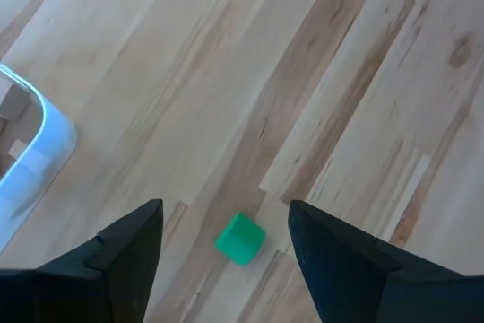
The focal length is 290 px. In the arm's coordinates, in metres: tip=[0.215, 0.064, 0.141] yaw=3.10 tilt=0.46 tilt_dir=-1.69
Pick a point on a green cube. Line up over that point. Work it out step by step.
Green cube: at (238, 240)
Going straight down, the gripper lands at: (209, 204)
Error right in the image ≈ 0.024 m
Error up in the image ≈ -0.030 m
Image right, in the arm's axes = (cos(yaw), sin(yaw)) = (cos(3.10), sin(3.10)) = (-0.999, 0.042)
Image up, in the arm's axes = (-sin(yaw), cos(yaw)) = (-0.042, -0.999)
Move = error right · image right + error up · image up = 0.024 · (-0.999, 0.042) + (-0.030) · (-0.042, -0.999) = (-0.023, 0.031) m
New position = tip + move = (0.215, 0.064) + (-0.023, 0.031) = (0.192, 0.095) m
Distance to move = √((-0.023)² + 0.031²) = 0.039 m
Lined up to begin with (within 0.02 m)? 0.039 ≥ 0.02, so no
